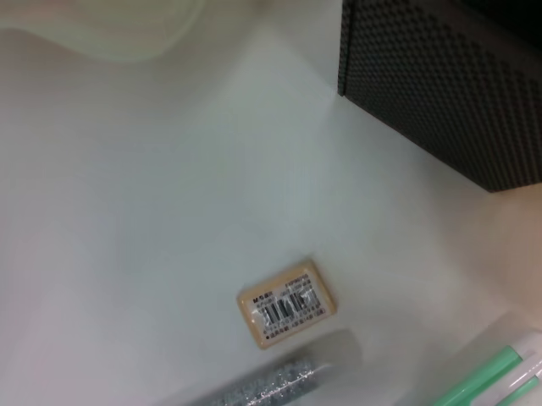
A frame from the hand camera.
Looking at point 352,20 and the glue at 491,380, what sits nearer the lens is point 352,20.
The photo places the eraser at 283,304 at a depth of 18.9cm.
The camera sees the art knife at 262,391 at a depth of 18.9cm.
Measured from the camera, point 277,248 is 20.1cm away.
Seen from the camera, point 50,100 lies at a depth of 21.5cm.
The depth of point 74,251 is 21.0cm.
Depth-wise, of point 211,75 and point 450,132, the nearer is point 450,132.
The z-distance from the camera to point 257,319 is 18.9cm.
